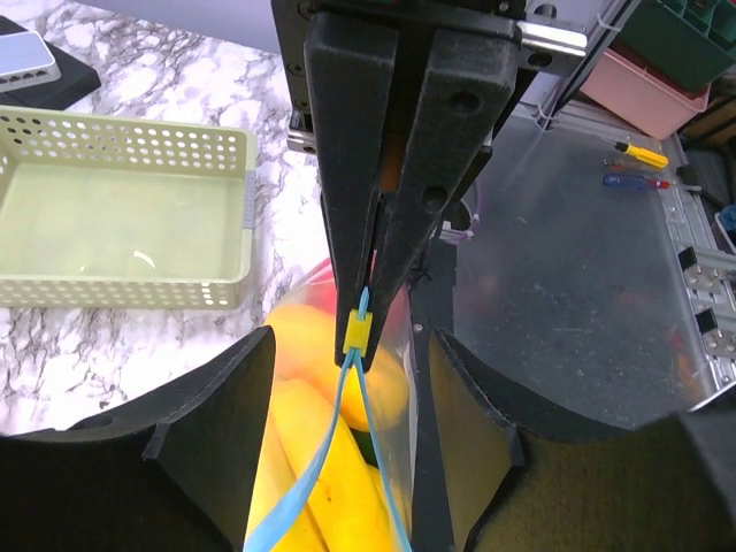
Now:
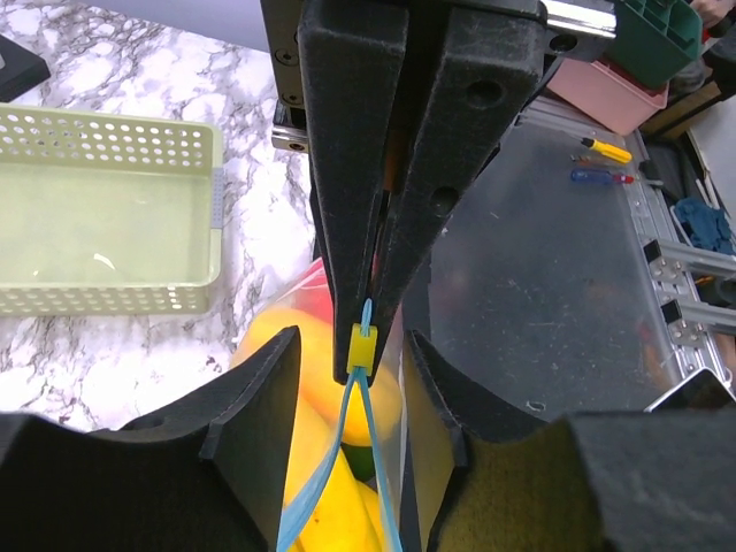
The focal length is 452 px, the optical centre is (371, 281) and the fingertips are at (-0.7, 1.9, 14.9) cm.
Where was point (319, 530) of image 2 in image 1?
[331, 508]
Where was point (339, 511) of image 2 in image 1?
[349, 490]
